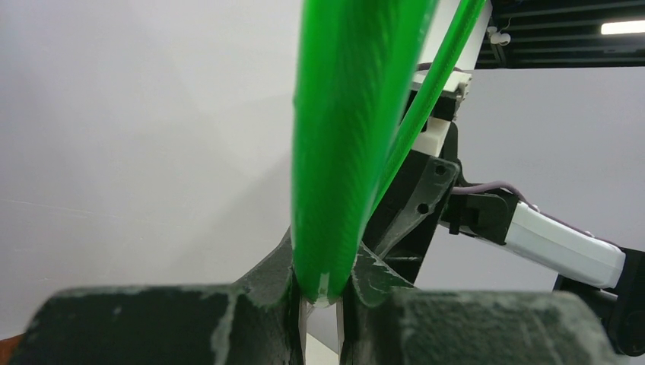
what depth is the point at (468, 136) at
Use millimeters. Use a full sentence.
Along the camera's viewing axis, the point at (468, 136) is 931 millimeters out.
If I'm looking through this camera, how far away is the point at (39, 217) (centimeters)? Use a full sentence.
The estimated depth of the point at (39, 217) from the camera is 56.9 centimeters.
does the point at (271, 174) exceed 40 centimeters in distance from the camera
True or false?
true
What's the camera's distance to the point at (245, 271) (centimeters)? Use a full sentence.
The estimated depth of the point at (245, 271) from the camera is 93.9 centimeters.
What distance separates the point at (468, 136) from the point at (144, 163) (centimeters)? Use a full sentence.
Between the point at (468, 136) and the point at (144, 163), the distance is 82.5 centimeters.
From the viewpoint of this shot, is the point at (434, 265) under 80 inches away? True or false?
true
